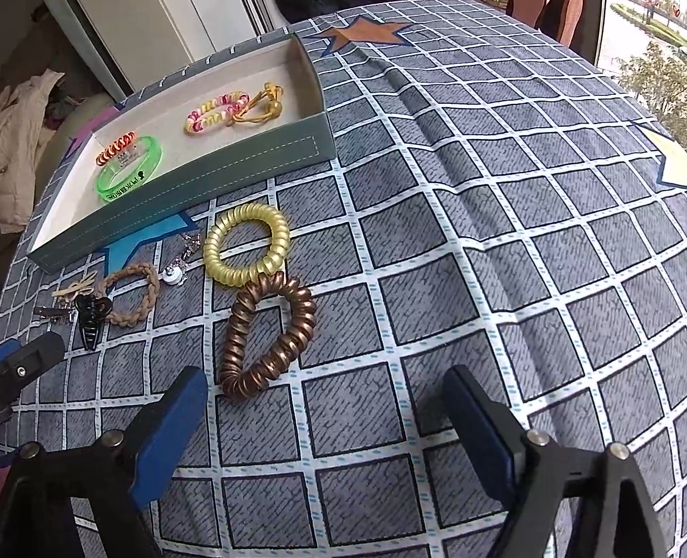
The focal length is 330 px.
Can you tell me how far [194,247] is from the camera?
0.19 m

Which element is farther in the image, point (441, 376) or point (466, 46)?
point (466, 46)

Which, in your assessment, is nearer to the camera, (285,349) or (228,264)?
(285,349)

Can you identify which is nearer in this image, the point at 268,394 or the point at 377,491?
the point at 377,491

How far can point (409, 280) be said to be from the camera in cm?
14.9

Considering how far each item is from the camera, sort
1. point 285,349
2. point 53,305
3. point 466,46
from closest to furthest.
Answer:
point 285,349
point 53,305
point 466,46

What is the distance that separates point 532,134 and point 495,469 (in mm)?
210

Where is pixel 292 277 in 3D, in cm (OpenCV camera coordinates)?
(-2.4, -0.1, 15.0)

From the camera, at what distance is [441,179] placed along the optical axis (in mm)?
174

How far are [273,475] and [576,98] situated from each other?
1.143 feet

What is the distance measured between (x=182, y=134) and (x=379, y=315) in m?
0.26

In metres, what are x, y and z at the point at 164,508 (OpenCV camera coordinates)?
(-0.085, 0.112, 0.112)

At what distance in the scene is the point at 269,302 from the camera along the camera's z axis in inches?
6.25

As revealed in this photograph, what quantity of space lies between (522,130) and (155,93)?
15.09 inches

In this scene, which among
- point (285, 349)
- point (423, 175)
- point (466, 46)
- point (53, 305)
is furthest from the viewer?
point (466, 46)

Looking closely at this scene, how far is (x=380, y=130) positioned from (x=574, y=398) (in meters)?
0.19

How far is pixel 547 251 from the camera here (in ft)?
0.46

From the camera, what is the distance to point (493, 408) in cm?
8.3

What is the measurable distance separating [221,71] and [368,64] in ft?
0.55

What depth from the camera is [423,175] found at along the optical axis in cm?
17.1

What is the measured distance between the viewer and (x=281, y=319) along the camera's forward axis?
0.502 feet

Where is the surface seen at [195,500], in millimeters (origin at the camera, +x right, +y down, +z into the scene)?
(-65, 101, 112)

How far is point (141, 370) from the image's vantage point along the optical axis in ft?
0.50
